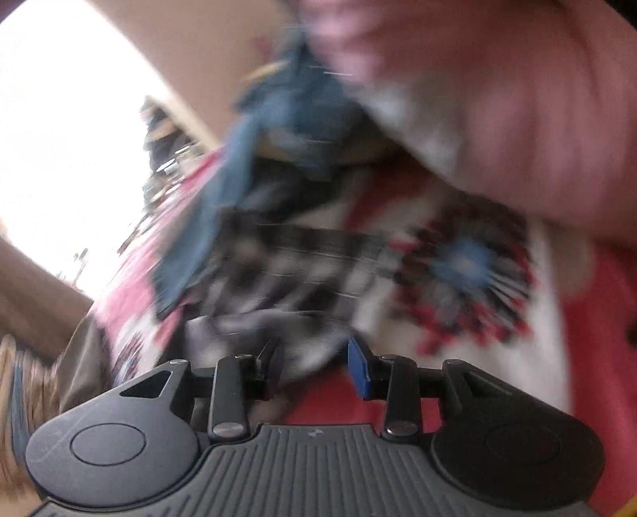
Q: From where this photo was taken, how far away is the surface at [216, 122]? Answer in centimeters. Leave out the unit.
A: 135.0
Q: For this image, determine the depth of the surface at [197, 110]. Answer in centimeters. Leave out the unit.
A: 127.8
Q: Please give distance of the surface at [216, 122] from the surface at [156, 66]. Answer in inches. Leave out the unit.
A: 18.9
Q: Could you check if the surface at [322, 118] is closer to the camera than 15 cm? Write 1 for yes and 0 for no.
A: 0
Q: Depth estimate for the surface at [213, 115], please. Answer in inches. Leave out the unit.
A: 52.1
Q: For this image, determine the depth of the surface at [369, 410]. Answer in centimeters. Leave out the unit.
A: 14.3
